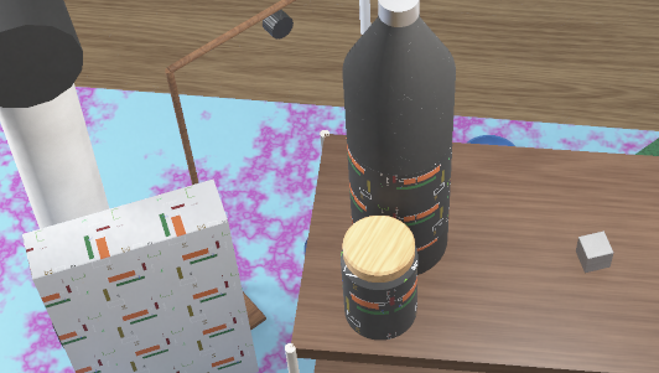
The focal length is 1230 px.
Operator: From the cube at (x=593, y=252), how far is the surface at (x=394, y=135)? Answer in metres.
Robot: 0.254 m.
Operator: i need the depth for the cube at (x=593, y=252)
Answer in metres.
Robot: 1.091 m.
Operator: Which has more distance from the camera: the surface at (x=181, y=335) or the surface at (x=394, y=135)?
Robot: The surface at (x=181, y=335).
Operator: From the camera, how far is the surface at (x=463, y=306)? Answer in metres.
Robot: 1.093 m.
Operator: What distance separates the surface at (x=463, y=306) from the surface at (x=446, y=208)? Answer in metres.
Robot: 0.092 m.
